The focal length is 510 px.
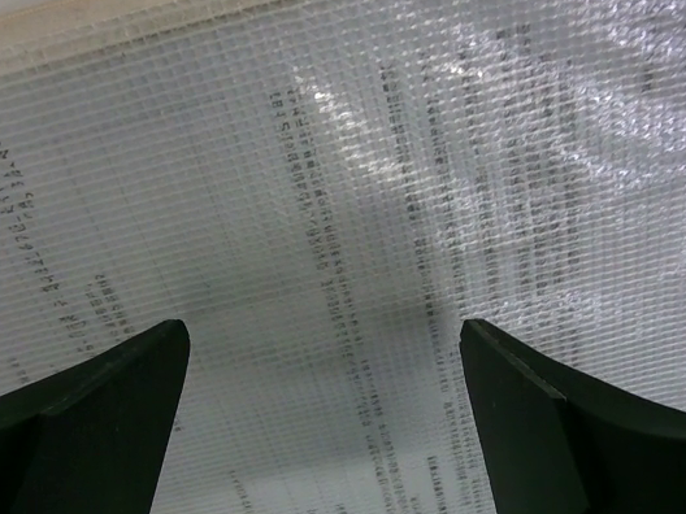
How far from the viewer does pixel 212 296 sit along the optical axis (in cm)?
15.3

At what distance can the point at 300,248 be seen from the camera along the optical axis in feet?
0.487

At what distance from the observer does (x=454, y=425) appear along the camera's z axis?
180mm

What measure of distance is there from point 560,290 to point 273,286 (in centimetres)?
9.0

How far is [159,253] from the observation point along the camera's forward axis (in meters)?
0.146

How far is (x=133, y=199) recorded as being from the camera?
0.457ft

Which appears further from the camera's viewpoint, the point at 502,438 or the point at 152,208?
the point at 152,208

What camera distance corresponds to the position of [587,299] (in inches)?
6.36

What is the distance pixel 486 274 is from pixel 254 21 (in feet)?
0.314

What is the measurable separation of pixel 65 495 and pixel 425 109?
0.382 feet

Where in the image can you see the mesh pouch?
(352, 191)

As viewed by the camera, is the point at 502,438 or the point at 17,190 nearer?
the point at 502,438

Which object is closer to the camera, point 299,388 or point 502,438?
point 502,438

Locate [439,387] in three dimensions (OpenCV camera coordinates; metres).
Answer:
(0.033, 0.045, 0.172)

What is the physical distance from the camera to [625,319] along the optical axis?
0.166 meters

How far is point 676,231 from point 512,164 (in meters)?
0.059

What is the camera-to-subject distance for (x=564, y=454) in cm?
8.1

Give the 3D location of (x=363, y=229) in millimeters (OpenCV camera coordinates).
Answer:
(6, -8, 147)
